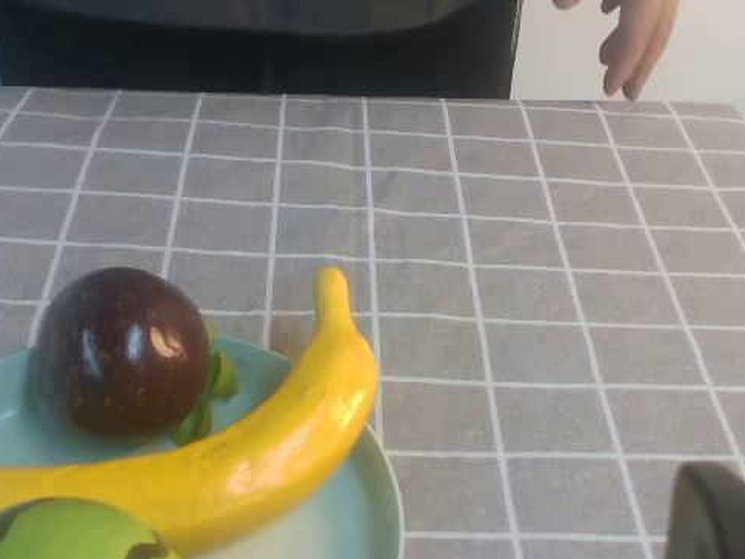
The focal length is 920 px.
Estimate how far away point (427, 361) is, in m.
0.413
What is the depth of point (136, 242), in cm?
45.2
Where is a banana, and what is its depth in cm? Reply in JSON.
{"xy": [205, 492], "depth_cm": 29.6}
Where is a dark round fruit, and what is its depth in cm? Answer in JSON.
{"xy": [123, 348], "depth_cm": 32.3}
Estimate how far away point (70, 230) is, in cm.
45.2
